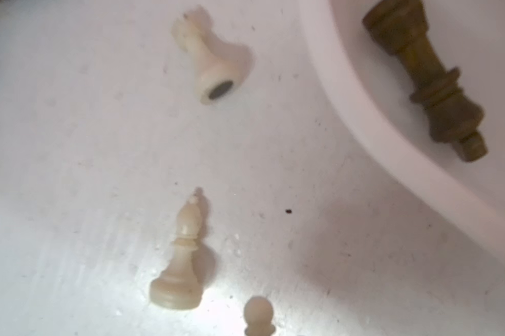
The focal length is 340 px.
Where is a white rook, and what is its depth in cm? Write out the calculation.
Pixel: (209, 57)
Endpoints: (174, 39), (228, 92)
Span in pixels = √((228 - 174)² + (92 - 39)²) = 76 px
Real span ≈ 2.7 cm
Distance from the camera = focal length × real span / span in pixels = 340 × 2.7 / 76 = 12.1 cm
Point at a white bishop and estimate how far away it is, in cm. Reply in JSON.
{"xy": [183, 261], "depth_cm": 13.2}
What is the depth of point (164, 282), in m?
0.133
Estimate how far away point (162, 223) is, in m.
0.138
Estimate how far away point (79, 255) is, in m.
0.144
